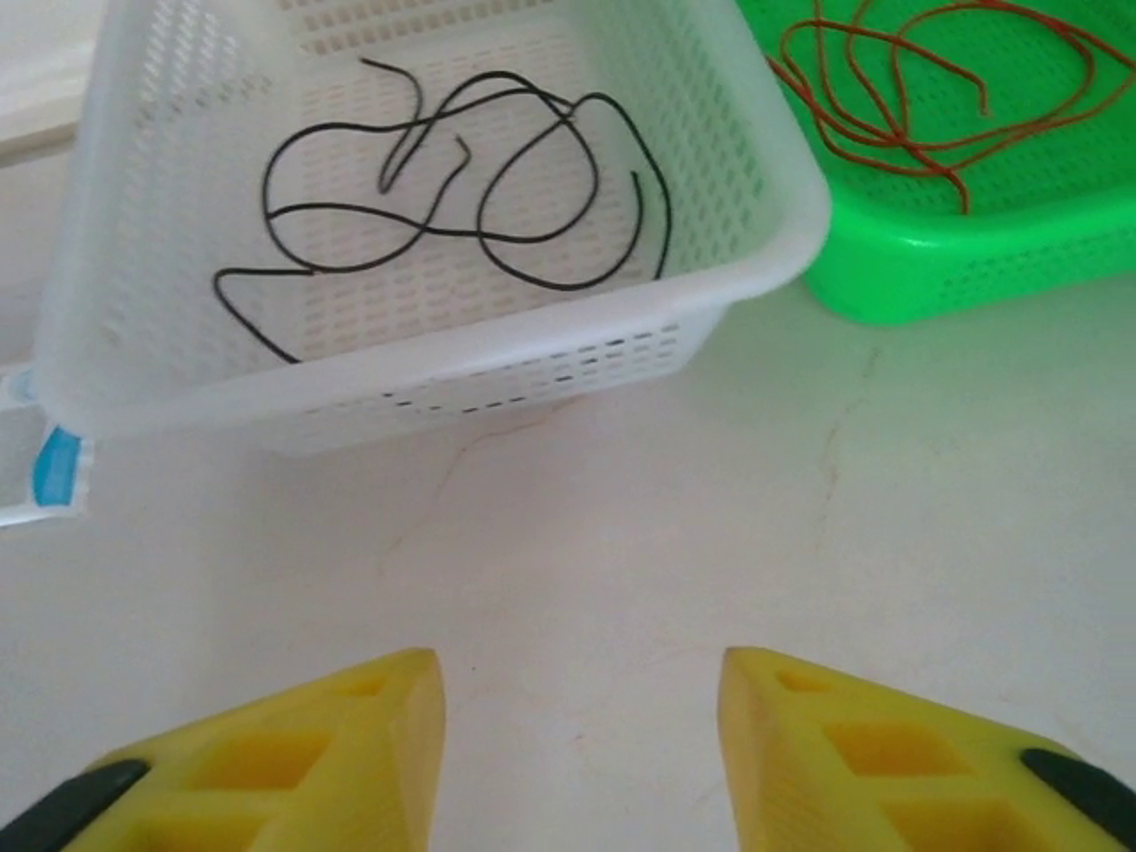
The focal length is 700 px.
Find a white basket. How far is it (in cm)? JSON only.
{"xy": [746, 267], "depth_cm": 21.0}
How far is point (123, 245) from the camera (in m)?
0.266
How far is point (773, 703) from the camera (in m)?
0.074
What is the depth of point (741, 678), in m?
0.082
